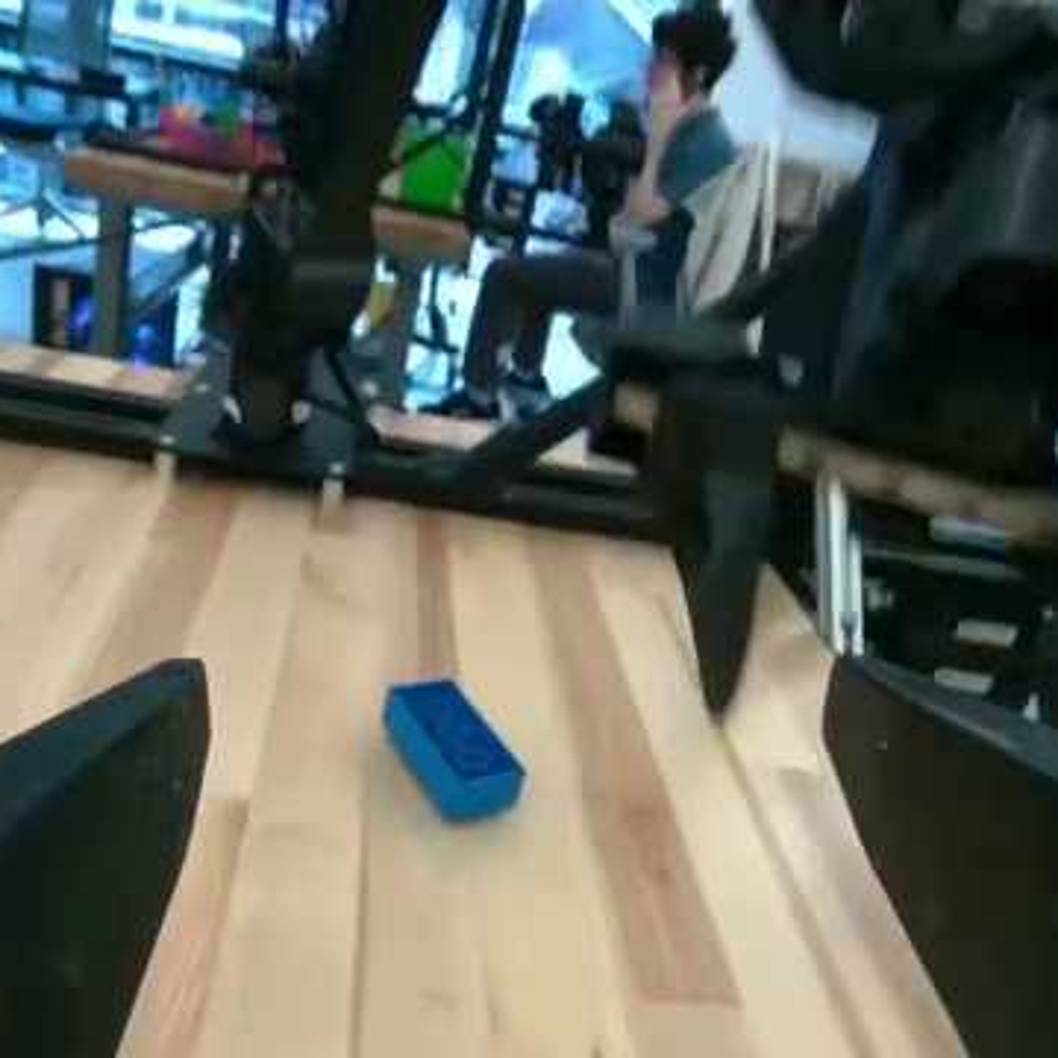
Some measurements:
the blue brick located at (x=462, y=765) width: 1.5 in
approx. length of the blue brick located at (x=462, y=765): 2.6 in
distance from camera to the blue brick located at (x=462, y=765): 14.7 in
